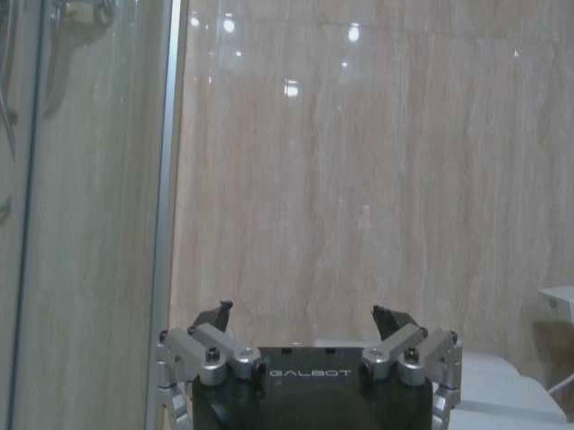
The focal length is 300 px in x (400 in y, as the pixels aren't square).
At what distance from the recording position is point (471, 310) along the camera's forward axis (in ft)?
2.42

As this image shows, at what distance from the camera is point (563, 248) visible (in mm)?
702

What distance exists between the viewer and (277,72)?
0.81 m

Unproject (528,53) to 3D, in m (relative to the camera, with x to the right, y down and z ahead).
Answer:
(0.611, -0.307, 0.745)

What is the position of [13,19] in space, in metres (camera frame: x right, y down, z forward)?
(-0.702, -0.376, 0.779)

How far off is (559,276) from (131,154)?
3.540 feet

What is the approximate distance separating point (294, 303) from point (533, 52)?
0.77m

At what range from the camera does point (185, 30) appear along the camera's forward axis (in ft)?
2.65

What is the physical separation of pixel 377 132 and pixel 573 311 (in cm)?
51.3

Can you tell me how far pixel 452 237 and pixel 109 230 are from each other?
87.1cm

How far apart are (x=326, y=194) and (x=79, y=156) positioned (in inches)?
25.86

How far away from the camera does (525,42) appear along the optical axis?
74.8 cm

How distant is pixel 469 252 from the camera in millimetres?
733

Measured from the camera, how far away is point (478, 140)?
0.76 m

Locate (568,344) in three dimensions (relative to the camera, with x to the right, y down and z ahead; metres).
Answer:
(0.665, 0.230, 0.689)

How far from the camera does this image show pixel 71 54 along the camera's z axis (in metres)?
0.80

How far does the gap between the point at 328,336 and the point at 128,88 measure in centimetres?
71.5

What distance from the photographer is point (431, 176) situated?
0.77m
